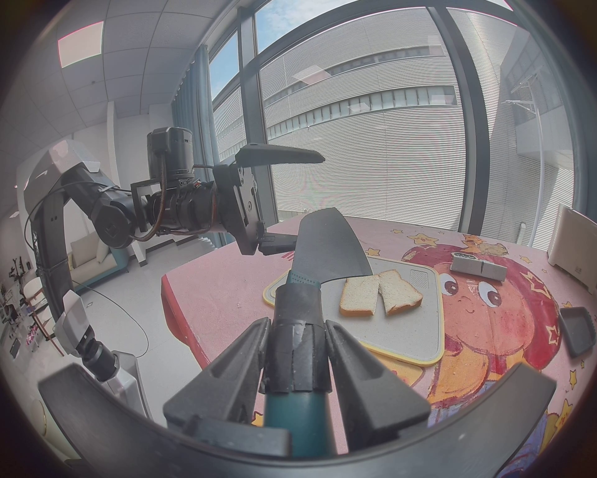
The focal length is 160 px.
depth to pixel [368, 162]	0.858 m
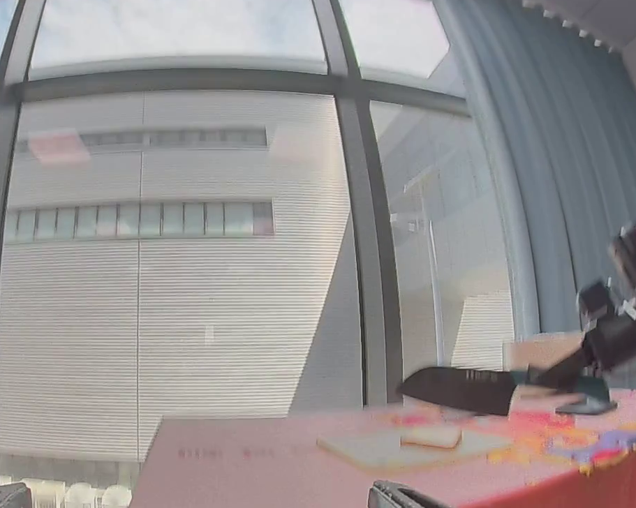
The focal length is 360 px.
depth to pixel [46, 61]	1.273 m
